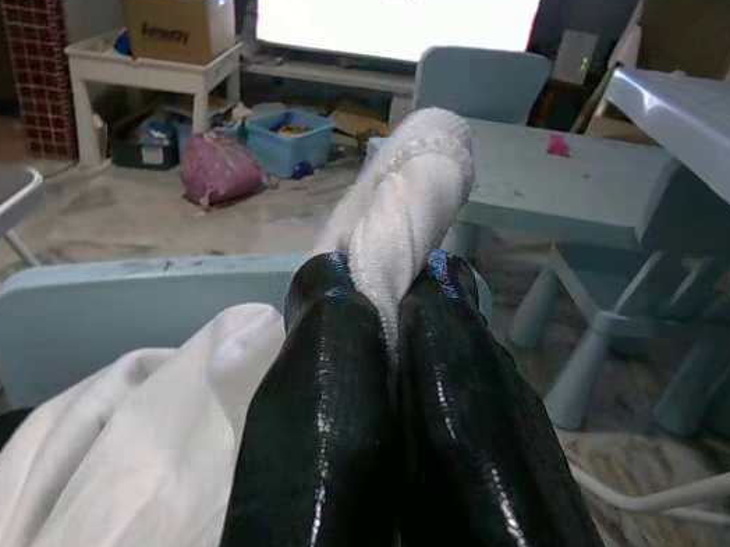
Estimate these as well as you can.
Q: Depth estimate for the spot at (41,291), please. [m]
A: Close to 0.365 meters.
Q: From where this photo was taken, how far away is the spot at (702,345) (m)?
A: Estimated at 1.130 meters.
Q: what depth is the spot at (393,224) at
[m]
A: Maybe 0.084 meters.
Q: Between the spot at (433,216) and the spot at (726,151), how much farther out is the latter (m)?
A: Looks like 0.478 meters.
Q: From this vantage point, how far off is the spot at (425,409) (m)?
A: Roughly 0.063 meters.
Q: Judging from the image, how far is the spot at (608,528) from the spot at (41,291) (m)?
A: 1.010 meters
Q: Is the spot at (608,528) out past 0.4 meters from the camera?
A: yes
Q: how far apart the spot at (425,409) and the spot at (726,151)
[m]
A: That's roughly 0.629 meters.
